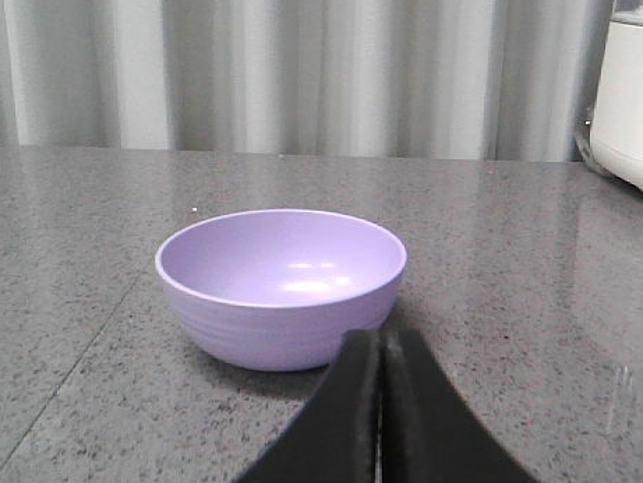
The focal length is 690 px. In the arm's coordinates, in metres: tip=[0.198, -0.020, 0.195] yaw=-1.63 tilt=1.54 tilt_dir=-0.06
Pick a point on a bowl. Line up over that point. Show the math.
Bowl: at (267, 288)
Where the gripper would land: below the image
Error right in the image ≈ -0.061 m
Error up in the image ≈ 0.272 m
Image right, in the arm's axes = (cos(yaw), sin(yaw)) = (cos(-1.63), sin(-1.63)) = (-0.059, -0.998)
Image up, in the arm's axes = (-sin(yaw), cos(yaw)) = (0.998, -0.059)
Move = error right × image right + error up × image up = -0.061 × (-0.059, -0.998) + 0.272 × (0.998, -0.059) = (0.275, 0.045) m
New position = tip + move = (0.198, -0.020) + (0.275, 0.045) = (0.473, 0.025) m
Length of the move = √(0.275² + 0.045²) = 0.279 m
Lined up to begin with (within 0.02 m)? 0.279 ≥ 0.02, so no
